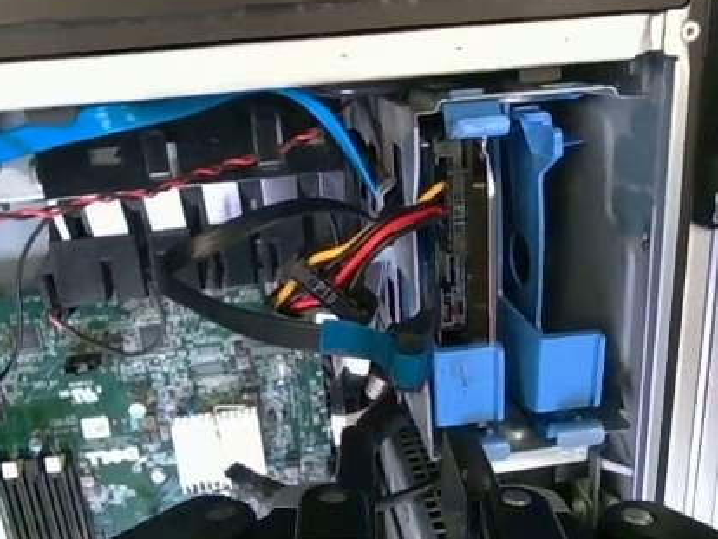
[INFO] front-most of the surface at (158, 442), the disk at pixel (455, 252): The disk at pixel (455, 252)
[INFO] depth of the surface at (287, 160): 24 cm
[INFO] the surface at (456, 352) distance to camera: 21 cm
[INFO] distance from camera to the surface at (2, 203): 24 cm
[INFO] the surface at (628, 99) distance to camera: 21 cm
[INFO] the surface at (314, 243) or the surface at (155, 458) in front: The surface at (314, 243)
[INFO] d(the disk at pixel (455, 252), the surface at (155, 458)): 24 cm
[INFO] Distance (the surface at (456, 352), the surface at (158, 442)): 21 cm
